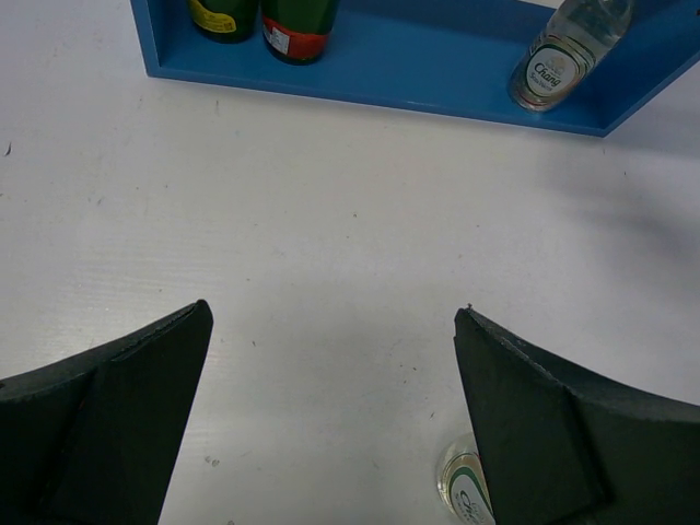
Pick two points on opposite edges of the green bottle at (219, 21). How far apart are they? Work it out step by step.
True size ~ 5.4 cm
Edge pixels: (194, 21), (254, 21)
Apparent size = 254 - 194 = 60 px
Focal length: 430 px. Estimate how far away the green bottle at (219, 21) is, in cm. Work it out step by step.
Depth = focal length * true size / apparent size = 430 * 5.4 / 60 = 38.7 cm
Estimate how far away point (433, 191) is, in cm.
41.5
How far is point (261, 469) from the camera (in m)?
0.291
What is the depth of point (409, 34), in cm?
47.6
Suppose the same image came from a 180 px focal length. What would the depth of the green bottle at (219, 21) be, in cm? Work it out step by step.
Depth = focal length * true size / apparent size = 180 * 5.4 / 60 = 16.2 cm
